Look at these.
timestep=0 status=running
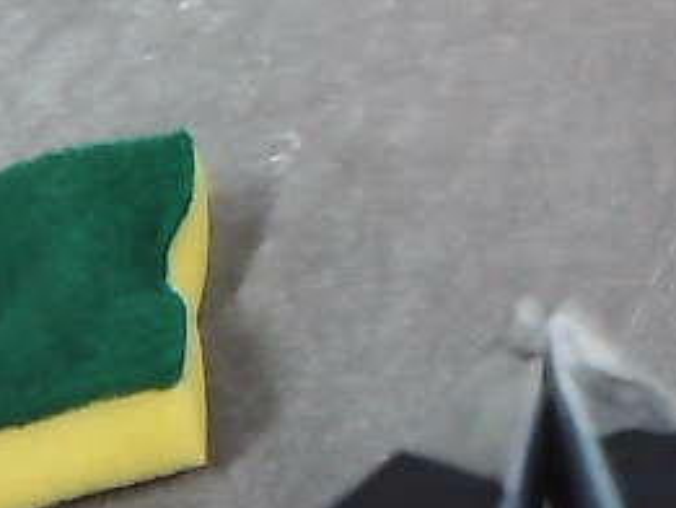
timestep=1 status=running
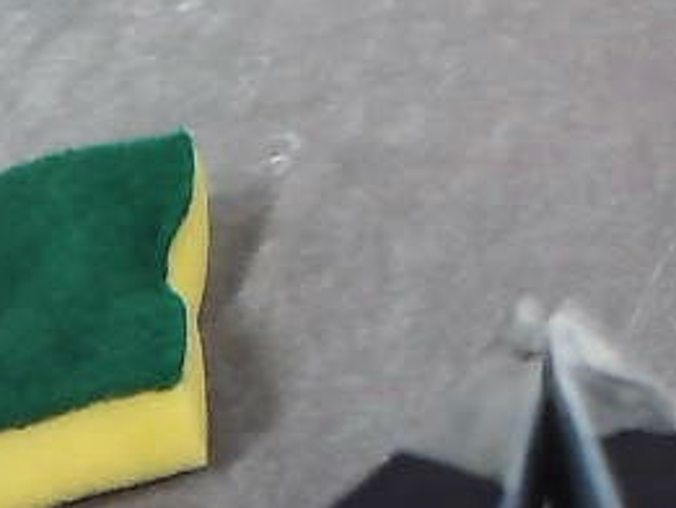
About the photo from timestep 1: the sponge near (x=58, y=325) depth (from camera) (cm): 29.4
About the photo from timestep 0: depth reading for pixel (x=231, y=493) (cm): 28.6
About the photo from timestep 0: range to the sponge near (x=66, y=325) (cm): 29.3
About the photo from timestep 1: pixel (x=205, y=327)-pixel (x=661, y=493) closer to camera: pixel (x=661, y=493)
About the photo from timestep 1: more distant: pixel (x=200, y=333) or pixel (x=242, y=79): pixel (x=242, y=79)
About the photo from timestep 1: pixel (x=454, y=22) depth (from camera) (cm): 42.3
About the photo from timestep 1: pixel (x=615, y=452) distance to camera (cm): 9.6
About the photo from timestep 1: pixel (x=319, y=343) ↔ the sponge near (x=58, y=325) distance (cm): 6.3
